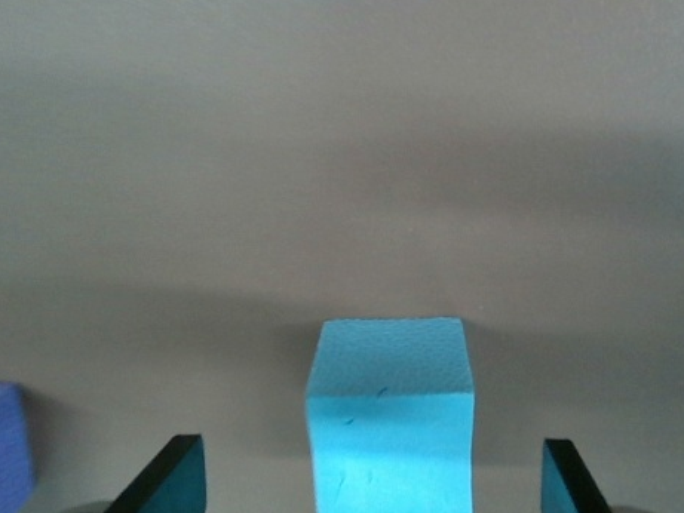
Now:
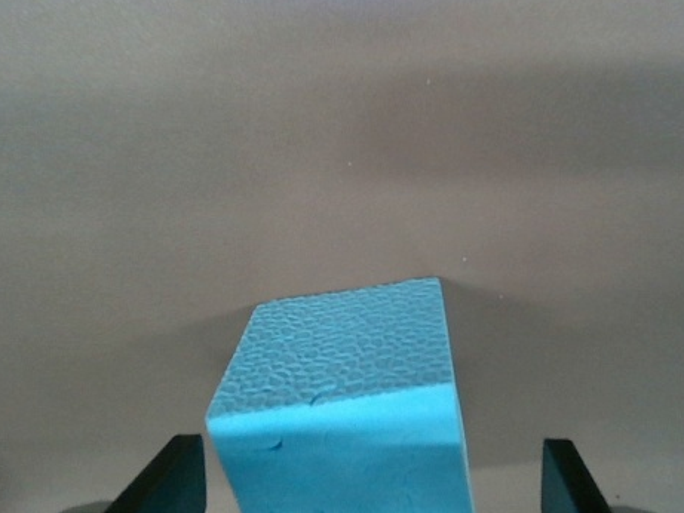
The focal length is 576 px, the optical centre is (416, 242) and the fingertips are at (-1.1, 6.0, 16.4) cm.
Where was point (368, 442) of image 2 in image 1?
[409, 428]
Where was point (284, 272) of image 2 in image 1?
[344, 298]
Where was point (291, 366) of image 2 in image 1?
[361, 368]
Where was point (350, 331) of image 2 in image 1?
[399, 349]
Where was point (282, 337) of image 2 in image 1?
[350, 347]
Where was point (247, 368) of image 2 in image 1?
[329, 365]
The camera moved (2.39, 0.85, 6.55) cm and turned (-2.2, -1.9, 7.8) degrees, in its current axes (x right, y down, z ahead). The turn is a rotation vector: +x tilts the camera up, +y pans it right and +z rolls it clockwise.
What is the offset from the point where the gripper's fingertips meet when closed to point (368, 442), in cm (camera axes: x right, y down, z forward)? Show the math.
Match in image 1: (409, 428)
Lens distortion: small
Without the rotation = (409, 428) rotated by (2.2, 1.9, -7.8) degrees = (452, 402)
Parallax in x = 452 - 368 = 84 px
Pixels from centre = 452 - 416 = 36 px
Depth = (focal length · move right - pixels from centre · move ahead) / parallax = (576 · 2.39 - 36 · 6.55) / 84 = (1376.64 - 235.8) / 84 = 1140.84 / 84 = 13.6 cm
Right of the camera = (x - centre x) · depth / focal length = (368 - 416) · 13.6 / 576 = -1.1 cm
Down from the camera = (y - centre y) · depth / focal length = (442 - 242) · 13.6 / 576 = 4.7 cm
From the fingertips = (right, down, depth) - fingertips = (-1.1, 4.7, 13.6) - (-1.1, 6.0, 16.4) = (0.0, -1.3, -2.8) cm
Would closing now pinch that exact spot? maybe
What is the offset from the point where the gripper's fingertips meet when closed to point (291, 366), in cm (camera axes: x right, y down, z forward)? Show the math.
Match in image 1: (361, 368)
Lens distortion: small
Without the rotation = (361, 368) rotated by (2.2, 1.9, -7.8) degrees = (396, 350)
Parallax in x = 396 - 291 = 105 px
Pixels from centre = 396 - 416 = -20 px
Depth = (focal length · move right - pixels from centre · move ahead) / parallax = (576 · 2.39 - (-20) · 6.55) / 105 = (1376.64 - (-131)) / 105 = 1507.64 / 105 = 14.4 cm
Right of the camera = (x - centre x) · depth / focal length = (291 - 416) · 14.4 / 576 = -3.1 cm
Down from the camera = (y - centre y) · depth / focal length = (366 - 242) · 14.4 / 576 = 3.1 cm
From the fingertips = (right, down, depth) - fingertips = (-3.1, 3.1, 14.4) - (-1.1, 6.0, 16.4) = (-2.0, -2.9, -2.0) cm
Would closing now pinch that exact spot? no
